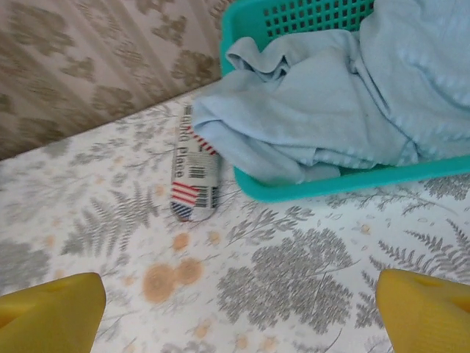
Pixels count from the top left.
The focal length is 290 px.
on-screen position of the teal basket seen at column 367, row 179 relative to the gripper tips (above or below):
Above.
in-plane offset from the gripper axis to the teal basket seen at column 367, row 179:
Right by 10.5 centimetres, down by 2.7 centimetres.
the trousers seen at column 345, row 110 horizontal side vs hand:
Right.
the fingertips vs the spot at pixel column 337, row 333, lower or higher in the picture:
Higher.
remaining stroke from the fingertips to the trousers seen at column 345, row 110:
20.5 centimetres.
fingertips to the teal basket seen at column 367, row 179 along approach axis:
13.7 centimetres.
